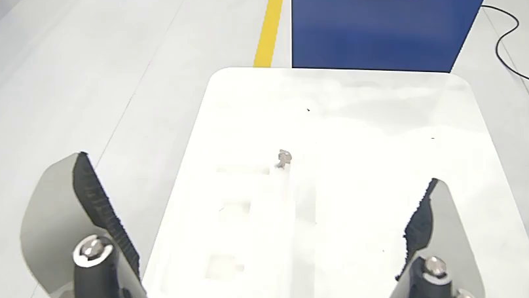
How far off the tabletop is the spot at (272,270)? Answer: It's 3.8 centimeters up.
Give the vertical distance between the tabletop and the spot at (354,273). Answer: It's 0.0 centimeters up.
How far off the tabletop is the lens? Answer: The camera is at 47.5 centimeters.
